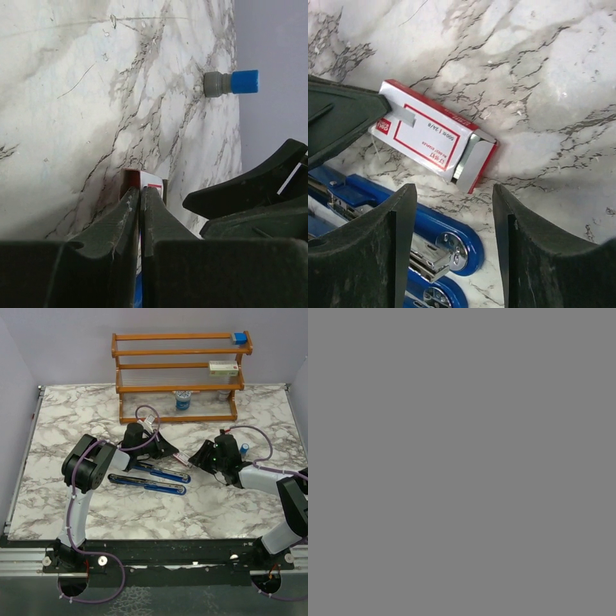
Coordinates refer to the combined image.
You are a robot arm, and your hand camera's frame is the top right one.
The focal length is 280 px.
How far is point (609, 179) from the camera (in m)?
0.14
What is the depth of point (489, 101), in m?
0.17
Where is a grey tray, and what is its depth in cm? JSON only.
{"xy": [465, 160], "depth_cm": 16.9}
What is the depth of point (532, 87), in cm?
15.1
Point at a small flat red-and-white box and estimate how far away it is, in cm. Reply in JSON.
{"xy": [426, 134], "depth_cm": 17.6}
